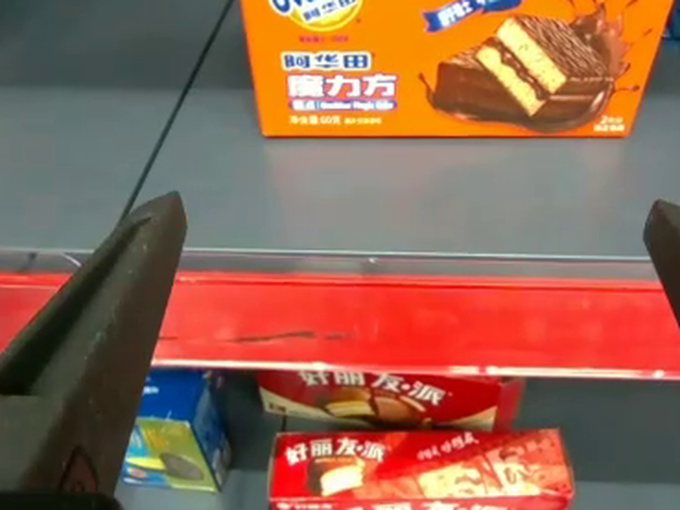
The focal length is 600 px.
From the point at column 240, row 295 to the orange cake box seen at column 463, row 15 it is 15.3 cm.
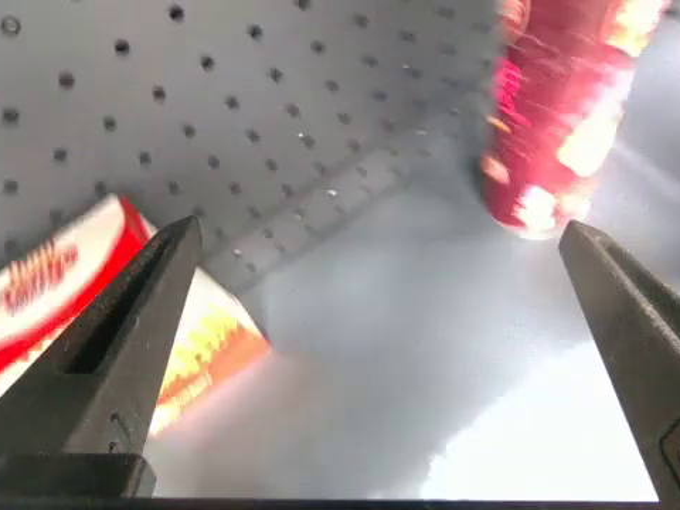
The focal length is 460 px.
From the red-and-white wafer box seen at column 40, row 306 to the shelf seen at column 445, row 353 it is 21.3 cm.
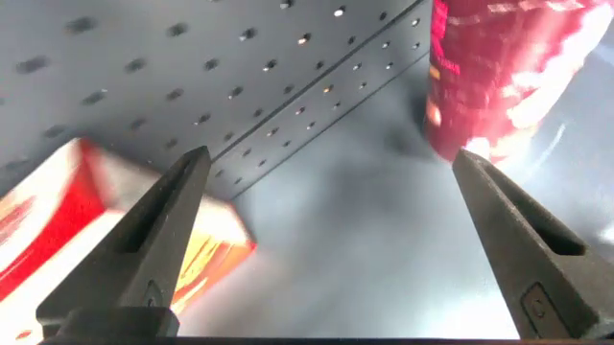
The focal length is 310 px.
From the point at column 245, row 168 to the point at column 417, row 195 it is 12.7 cm.
